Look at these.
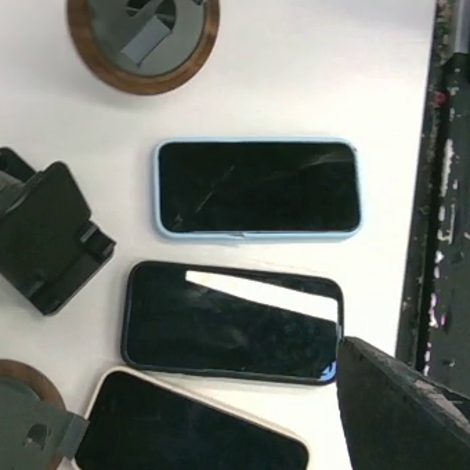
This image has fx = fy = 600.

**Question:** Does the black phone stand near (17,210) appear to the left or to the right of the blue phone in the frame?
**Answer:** Left

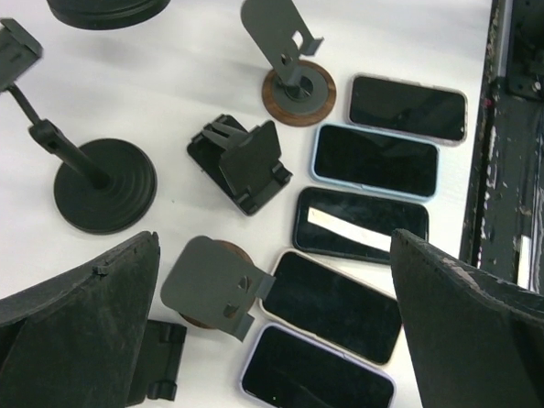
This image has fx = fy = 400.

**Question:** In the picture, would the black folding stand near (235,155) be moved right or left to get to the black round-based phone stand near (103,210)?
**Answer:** Left

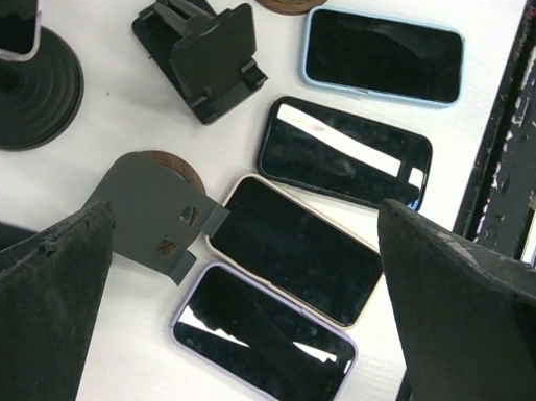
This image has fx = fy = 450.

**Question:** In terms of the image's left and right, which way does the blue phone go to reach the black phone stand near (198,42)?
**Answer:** Left

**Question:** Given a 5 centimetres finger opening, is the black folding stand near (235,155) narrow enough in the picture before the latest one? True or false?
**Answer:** False

